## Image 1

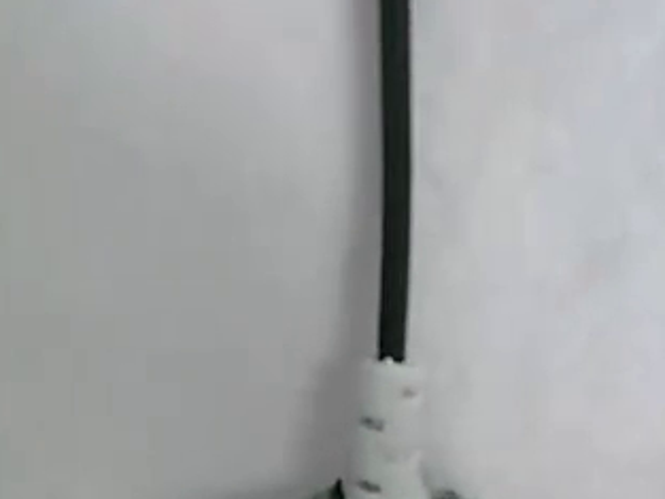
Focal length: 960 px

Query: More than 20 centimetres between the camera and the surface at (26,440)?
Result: Nope.
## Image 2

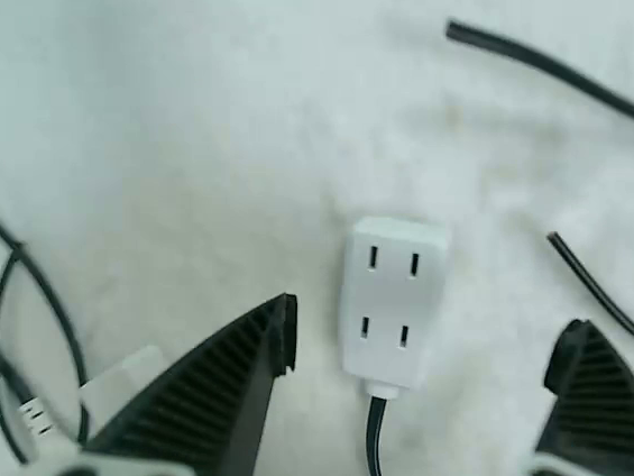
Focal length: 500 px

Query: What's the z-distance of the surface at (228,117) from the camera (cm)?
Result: 16.9
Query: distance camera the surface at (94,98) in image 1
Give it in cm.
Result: 12.4
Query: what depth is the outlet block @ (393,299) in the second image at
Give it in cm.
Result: 16.4
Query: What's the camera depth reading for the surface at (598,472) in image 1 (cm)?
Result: 13.1
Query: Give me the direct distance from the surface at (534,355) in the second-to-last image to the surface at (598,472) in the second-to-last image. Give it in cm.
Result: 2.0
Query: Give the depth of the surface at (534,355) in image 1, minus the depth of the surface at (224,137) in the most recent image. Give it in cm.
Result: -4.3
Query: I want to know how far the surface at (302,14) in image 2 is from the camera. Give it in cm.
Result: 15.5
